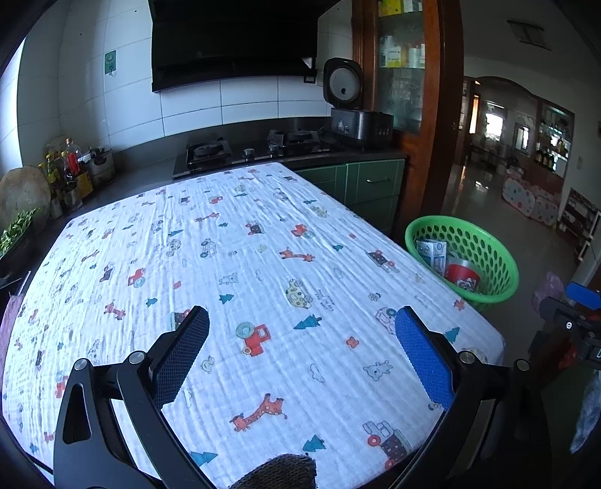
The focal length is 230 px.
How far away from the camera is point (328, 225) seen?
40.9 centimetres

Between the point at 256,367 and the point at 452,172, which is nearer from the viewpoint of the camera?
the point at 256,367

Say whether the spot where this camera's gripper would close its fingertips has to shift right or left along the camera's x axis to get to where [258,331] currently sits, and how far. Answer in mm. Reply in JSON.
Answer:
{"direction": "left", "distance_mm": 47}

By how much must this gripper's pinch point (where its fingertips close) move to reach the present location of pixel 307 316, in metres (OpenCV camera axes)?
(0.006, 0.048, 0.119)

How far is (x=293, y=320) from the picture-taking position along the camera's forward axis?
9.65 inches

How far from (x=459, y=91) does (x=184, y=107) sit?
1.46m

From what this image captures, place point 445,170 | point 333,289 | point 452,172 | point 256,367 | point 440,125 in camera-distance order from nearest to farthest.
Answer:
point 256,367, point 333,289, point 440,125, point 445,170, point 452,172

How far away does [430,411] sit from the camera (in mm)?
146

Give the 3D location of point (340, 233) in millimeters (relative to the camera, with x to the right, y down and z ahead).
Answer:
(64, -16, 388)

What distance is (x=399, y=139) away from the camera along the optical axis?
1117 millimetres

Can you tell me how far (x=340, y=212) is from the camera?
451 millimetres

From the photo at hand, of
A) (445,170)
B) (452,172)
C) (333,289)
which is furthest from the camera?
(452,172)

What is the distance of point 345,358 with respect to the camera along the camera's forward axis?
205mm

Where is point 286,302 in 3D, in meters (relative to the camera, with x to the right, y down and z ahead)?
(-0.019, 0.070, 0.267)

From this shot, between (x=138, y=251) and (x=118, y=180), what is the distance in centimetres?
77.9

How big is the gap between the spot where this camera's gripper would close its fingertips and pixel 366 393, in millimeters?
124

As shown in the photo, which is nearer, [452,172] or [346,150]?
[346,150]

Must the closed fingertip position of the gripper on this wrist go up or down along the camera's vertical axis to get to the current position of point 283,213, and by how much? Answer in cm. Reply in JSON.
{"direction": "up", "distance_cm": 9.2}

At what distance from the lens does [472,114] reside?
364.2 centimetres

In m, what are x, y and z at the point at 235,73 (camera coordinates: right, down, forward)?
(-0.342, -0.859, 0.910)

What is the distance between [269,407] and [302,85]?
4.750ft

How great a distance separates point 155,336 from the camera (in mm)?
212

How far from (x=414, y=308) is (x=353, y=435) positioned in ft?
0.55

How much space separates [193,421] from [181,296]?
6.46 inches

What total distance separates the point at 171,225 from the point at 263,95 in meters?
1.03

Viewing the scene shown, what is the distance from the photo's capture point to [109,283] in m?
0.28

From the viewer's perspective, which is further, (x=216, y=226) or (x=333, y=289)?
(x=216, y=226)
